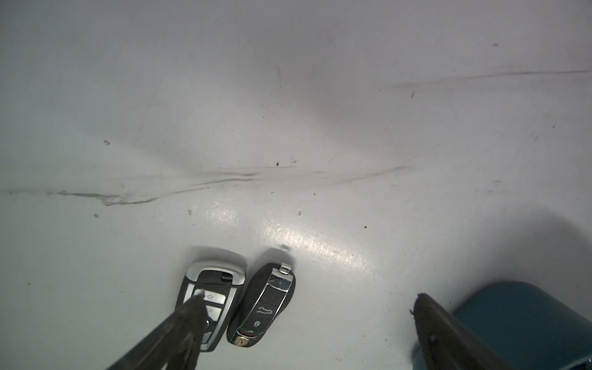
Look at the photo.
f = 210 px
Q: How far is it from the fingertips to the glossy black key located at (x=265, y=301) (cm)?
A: 6.3 cm away.
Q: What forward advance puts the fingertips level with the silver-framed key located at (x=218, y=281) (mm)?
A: About 38 mm along the axis.
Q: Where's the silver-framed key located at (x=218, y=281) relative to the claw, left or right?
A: It's left for the silver-framed key located at (x=218, y=281).
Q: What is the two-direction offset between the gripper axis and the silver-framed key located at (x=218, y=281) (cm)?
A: Go 5.9 cm to the left and 3.3 cm down.
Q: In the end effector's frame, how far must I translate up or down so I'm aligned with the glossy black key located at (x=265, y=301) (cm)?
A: The up/down offset of the glossy black key located at (x=265, y=301) from the tool axis, in gripper coordinates, is 4.7 cm down.
